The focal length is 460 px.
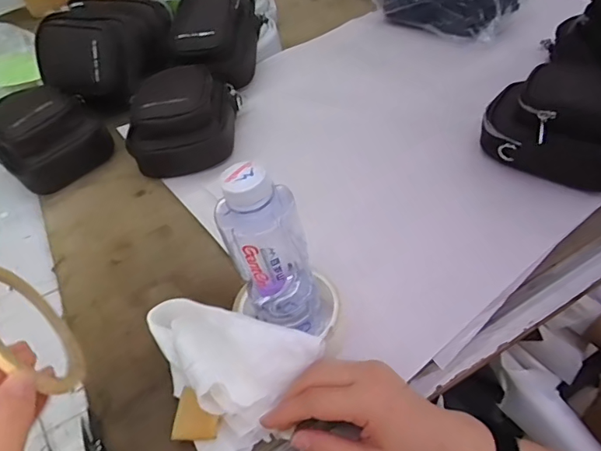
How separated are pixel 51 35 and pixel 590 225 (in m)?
0.714

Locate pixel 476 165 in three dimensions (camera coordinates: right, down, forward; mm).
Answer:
(221, -76, 567)

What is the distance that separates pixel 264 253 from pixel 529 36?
63.5 cm

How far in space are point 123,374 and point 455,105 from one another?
512 mm

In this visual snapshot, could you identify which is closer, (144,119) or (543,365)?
(144,119)

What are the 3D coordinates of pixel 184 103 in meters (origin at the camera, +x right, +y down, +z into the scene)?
(-0.138, -0.147, 0.559)

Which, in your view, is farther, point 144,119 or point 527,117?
point 144,119

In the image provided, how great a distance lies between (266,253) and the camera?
1.032 feet

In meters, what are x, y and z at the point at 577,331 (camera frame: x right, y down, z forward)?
(0.620, 0.237, 1.002)

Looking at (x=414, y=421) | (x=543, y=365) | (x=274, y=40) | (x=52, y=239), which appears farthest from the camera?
(x=543, y=365)

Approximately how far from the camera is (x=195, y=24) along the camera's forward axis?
2.179 feet

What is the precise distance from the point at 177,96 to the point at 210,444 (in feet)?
1.278

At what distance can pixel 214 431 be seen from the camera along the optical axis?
0.356 m

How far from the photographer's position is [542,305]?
421mm

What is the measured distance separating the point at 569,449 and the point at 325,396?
0.773 meters

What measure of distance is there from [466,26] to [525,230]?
0.341 metres

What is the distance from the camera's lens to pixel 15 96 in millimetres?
622

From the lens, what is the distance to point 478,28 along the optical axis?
0.688 m

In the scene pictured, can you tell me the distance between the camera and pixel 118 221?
554 millimetres

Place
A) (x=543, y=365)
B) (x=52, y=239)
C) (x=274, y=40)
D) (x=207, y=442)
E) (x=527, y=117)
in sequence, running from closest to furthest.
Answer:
(x=207, y=442) → (x=527, y=117) → (x=52, y=239) → (x=274, y=40) → (x=543, y=365)

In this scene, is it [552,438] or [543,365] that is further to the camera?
[543,365]

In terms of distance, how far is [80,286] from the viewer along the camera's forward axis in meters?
0.491

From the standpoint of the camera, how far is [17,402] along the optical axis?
0.253 meters
